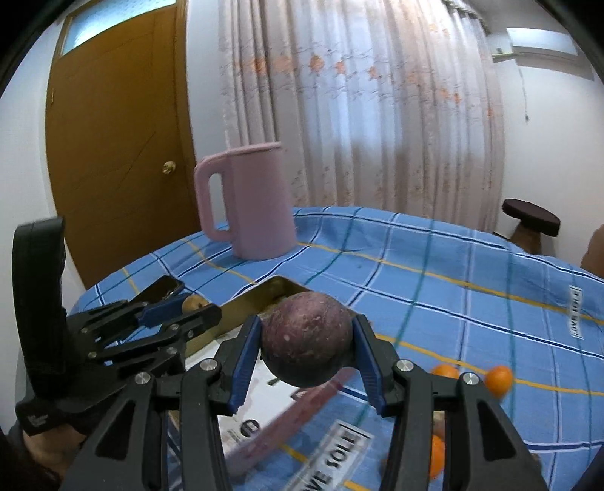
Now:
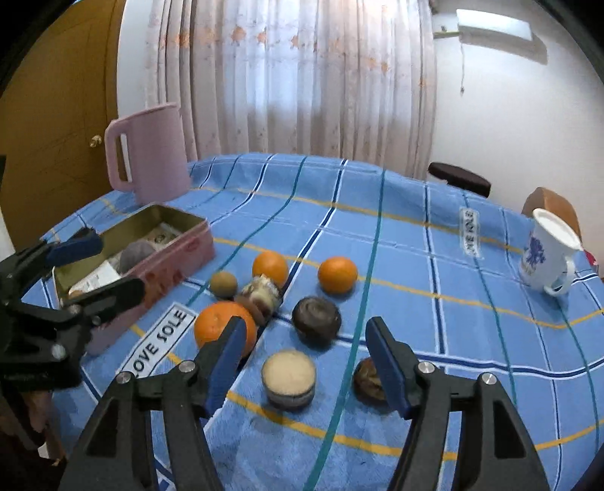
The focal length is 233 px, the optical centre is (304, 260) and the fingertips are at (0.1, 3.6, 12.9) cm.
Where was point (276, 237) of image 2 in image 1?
[428, 329]
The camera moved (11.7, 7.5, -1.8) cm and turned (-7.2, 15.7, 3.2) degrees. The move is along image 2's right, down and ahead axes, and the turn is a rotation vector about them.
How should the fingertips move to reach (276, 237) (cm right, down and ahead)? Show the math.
Same point in image 1: (428, 329)
Lens distortion: too large to triangulate
Estimated depth ~ 29.8 cm
Right of the camera = (x - centre x) * depth / focal length = (276 - 304) * 29.8 / 233 = -3.6 cm
Down from the camera = (y - centre y) * depth / focal length = (237 - 260) * 29.8 / 233 = -2.9 cm
Offset = (right, down, depth) - fingertips = (-3.6, -2.9, 29.8) - (0.1, 3.6, 12.9) = (-3.7, -6.5, 16.9) cm
Between the fingers? no
